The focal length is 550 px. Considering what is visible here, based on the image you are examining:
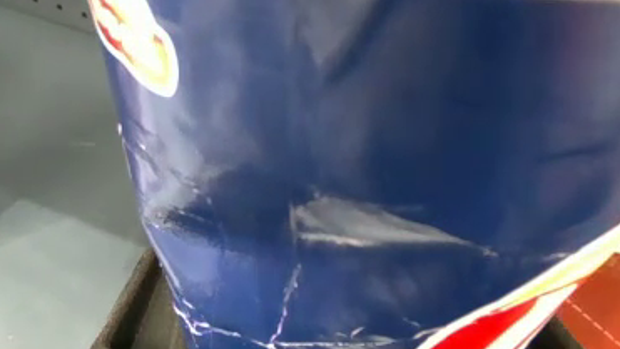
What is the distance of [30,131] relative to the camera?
0.405 metres

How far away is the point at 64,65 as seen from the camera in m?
0.451

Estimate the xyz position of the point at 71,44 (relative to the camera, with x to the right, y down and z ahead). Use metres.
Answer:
(-0.207, -0.113, 0.469)

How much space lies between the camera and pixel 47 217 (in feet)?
1.189

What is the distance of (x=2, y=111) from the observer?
0.416 m

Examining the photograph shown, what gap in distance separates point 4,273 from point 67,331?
0.205 ft

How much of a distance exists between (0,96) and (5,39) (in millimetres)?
73

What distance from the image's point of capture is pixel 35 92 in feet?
1.410

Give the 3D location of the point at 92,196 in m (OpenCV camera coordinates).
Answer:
(-0.154, 0.015, 0.377)

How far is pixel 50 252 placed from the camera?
0.346 meters

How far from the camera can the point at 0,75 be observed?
0.440 metres

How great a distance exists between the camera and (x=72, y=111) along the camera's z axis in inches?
16.53

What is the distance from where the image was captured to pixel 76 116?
416 mm

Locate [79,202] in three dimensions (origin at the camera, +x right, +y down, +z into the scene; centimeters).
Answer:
(-16.1, 2.0, 37.3)
